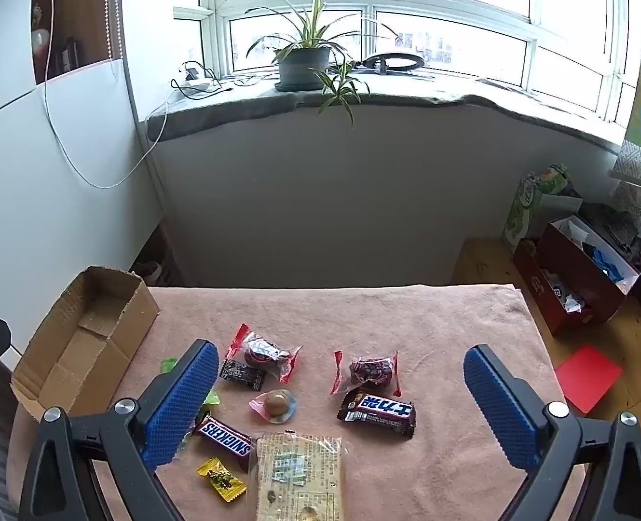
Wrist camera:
[request] Give the 3D distance separating the blue label at (378, 406) and the potted spider plant at (303, 59). Give it in cm. Just the number.
[reply] 71.7
[request] Give the 3D distance separating the small yellow candy at (221, 479) and the bench at (433, 312). Give it in cm. Just the number.
[reply] 32.6
[request] Give the 3D distance separating the spot at pixel (222, 434) and the small black packet at (241, 374). Give it in cm. Just the number.
[reply] 7.9
[request] Give the 3D distance separating the spot at pixel (437, 214) and the spot at pixel (476, 452). Give it in cm. Just the number.
[reply] 70.4
[request] Give the 3D distance separating the spot at pixel (444, 199) and the spot at pixel (225, 112). Give it in cm. Just the number.
[reply] 63.3
[request] Give the 3D distance separating the spot at pixel (388, 119) and the spot at pixel (475, 312). Give it in cm. Just the number.
[reply] 49.4
